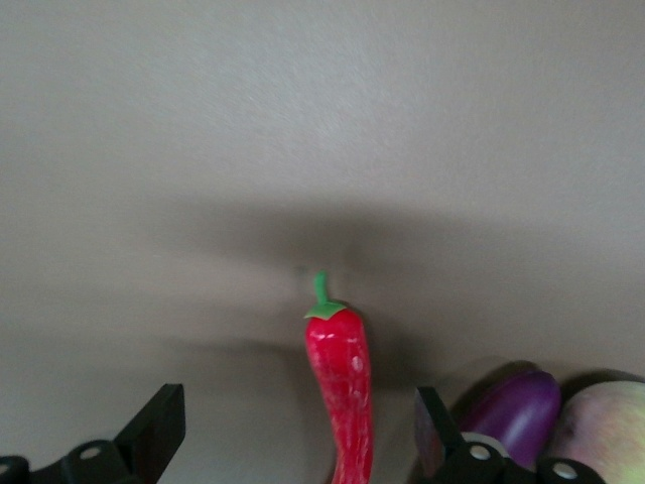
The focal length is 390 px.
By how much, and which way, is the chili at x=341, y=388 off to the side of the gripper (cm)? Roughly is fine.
It's 2 cm right.
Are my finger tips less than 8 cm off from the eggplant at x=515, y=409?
no
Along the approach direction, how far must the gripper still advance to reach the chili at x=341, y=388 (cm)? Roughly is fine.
The chili at x=341, y=388: 4 cm.
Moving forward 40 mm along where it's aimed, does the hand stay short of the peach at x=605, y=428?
no
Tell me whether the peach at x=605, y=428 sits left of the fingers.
no
